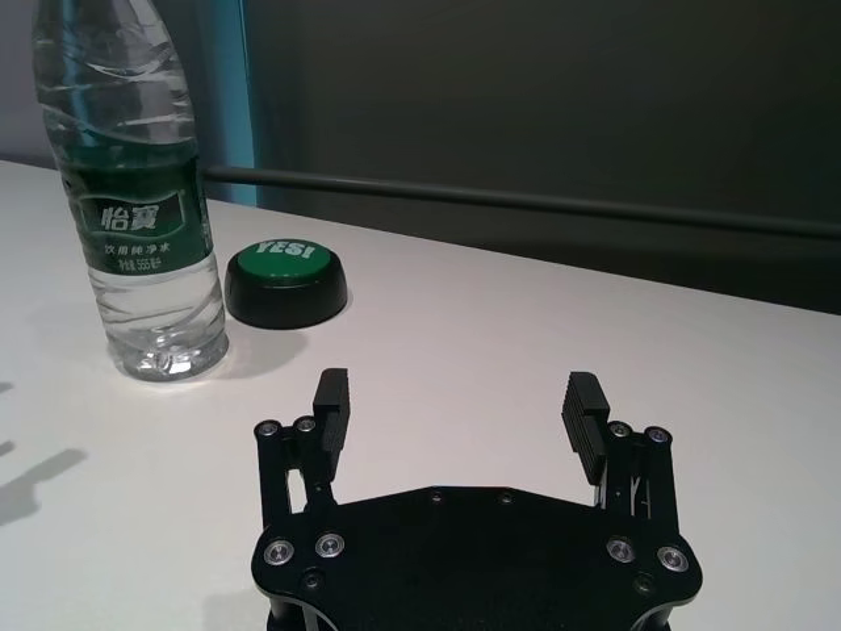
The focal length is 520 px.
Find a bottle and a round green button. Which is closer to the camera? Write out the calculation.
Bottle: at (109, 75), depth ~ 21.0 cm
Round green button: at (270, 259), depth ~ 34.5 cm
Depths: 21.0 < 34.5
Closer: bottle
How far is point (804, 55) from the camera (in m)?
0.65
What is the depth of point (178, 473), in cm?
23.4
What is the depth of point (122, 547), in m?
0.20
